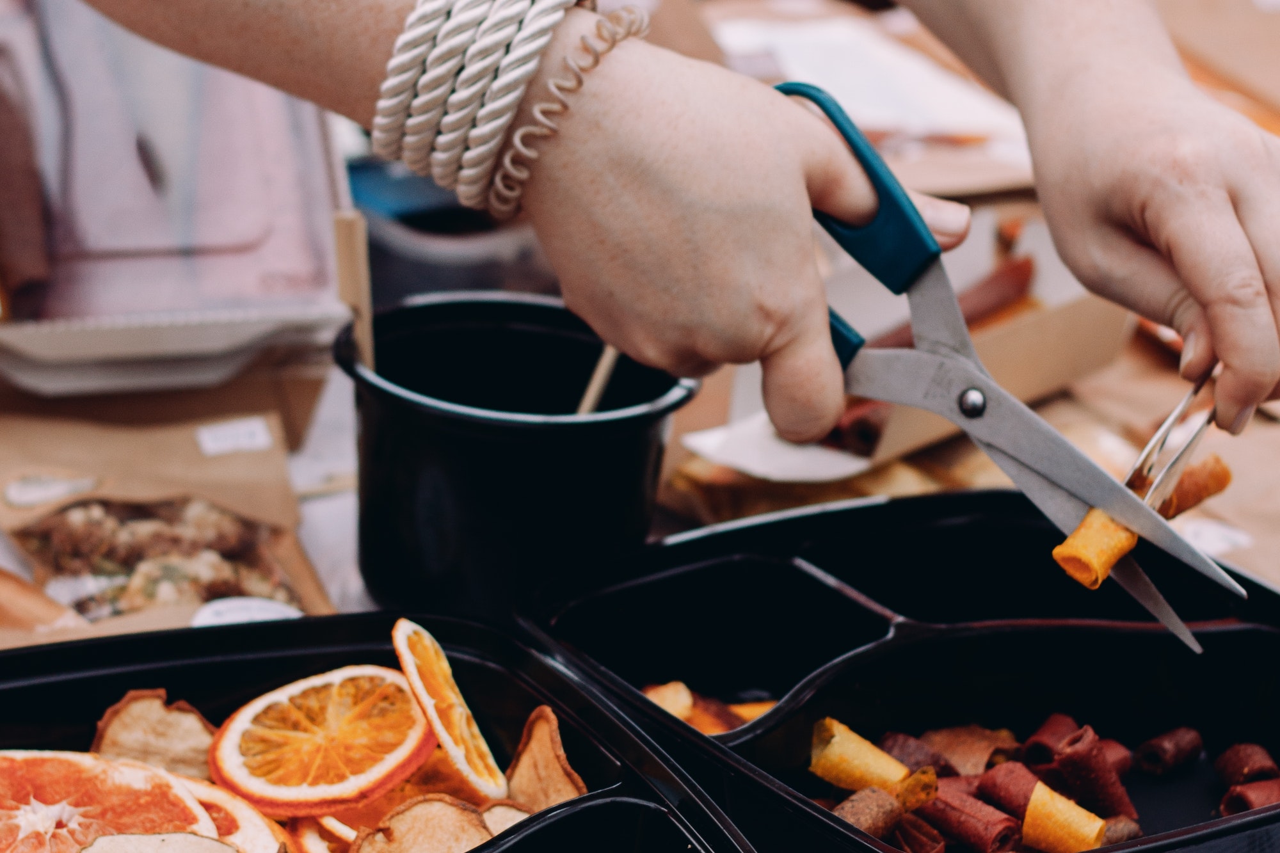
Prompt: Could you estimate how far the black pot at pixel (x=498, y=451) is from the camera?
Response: Roughly 47.4 centimetres

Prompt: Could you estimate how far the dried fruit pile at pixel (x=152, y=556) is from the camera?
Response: Roughly 54.4 centimetres

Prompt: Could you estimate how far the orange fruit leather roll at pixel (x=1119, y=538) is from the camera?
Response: Roughly 41.8 centimetres

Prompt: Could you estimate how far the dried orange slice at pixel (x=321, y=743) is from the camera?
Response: Roughly 41.3 centimetres

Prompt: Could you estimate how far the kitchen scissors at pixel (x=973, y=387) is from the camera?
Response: Roughly 43.8 centimetres

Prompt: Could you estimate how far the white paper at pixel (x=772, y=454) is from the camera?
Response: Roughly 61.5 centimetres

